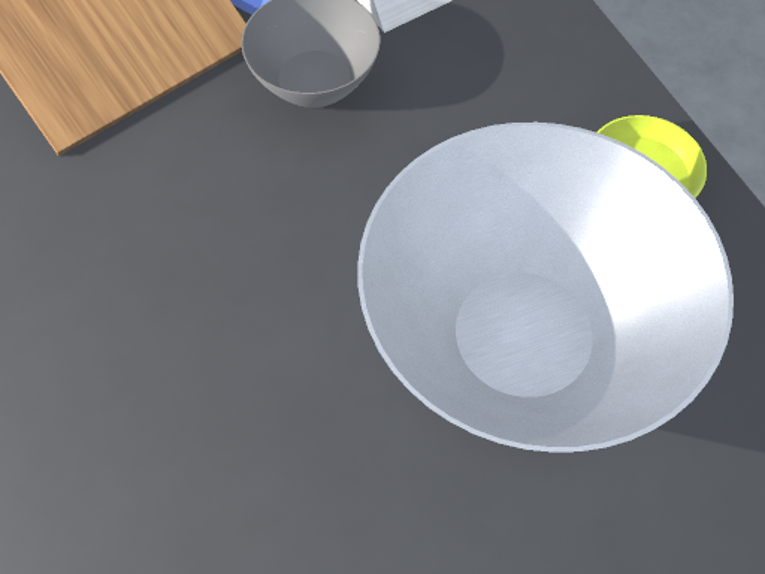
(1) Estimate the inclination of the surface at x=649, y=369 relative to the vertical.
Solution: 36°
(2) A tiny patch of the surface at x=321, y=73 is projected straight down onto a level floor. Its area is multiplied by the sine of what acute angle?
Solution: 90°
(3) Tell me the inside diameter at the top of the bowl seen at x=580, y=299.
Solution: 19.1 centimetres
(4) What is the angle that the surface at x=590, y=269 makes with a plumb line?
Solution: 36°
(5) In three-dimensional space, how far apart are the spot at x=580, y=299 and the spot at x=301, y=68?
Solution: 25.8 centimetres
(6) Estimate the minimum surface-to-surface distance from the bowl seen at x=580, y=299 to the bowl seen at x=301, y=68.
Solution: 10.3 centimetres
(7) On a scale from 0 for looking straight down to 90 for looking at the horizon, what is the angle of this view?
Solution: 28°
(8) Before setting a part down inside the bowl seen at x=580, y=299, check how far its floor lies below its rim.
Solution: 7.7 centimetres
